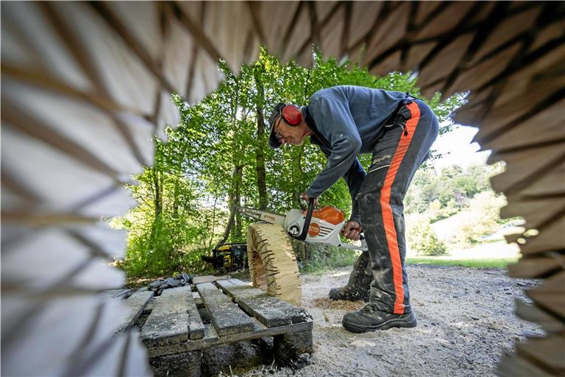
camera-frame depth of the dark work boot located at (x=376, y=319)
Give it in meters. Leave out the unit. 1.181
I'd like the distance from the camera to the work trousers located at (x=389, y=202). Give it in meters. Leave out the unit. 1.247
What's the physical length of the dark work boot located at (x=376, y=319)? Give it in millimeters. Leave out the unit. 281
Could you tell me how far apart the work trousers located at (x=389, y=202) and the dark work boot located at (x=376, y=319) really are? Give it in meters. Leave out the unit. 0.451
